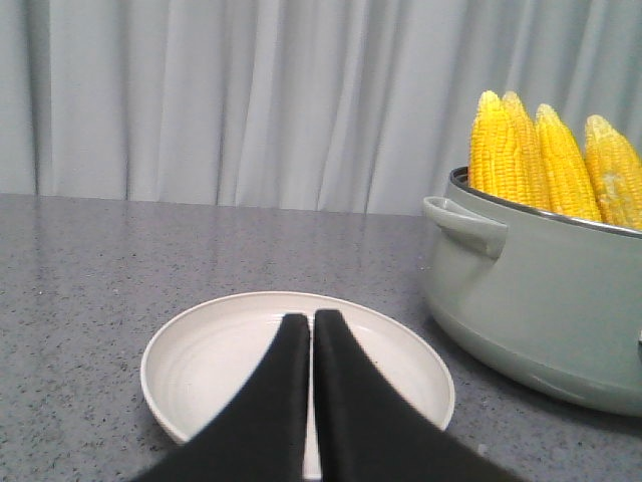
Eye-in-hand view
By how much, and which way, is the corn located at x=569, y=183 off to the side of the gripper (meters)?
0.243 m to the right.
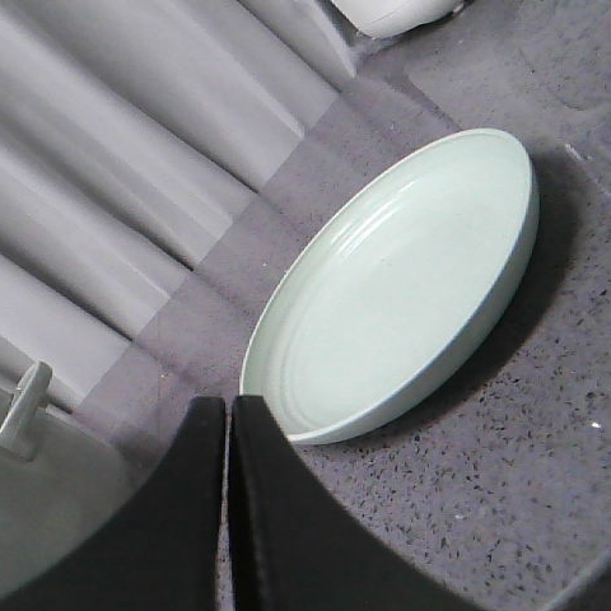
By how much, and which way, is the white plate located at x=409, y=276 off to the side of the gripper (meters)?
0.101 m to the right.
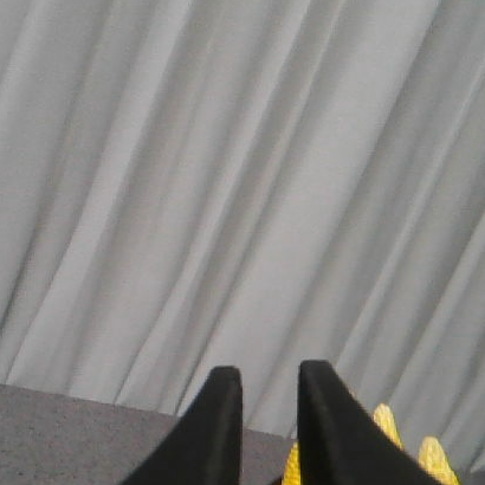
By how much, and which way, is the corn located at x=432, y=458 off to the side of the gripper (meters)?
0.144 m to the right.
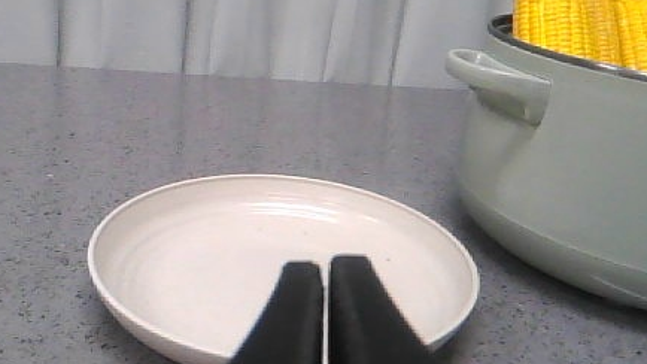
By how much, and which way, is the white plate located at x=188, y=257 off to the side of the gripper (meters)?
0.069 m to the left.
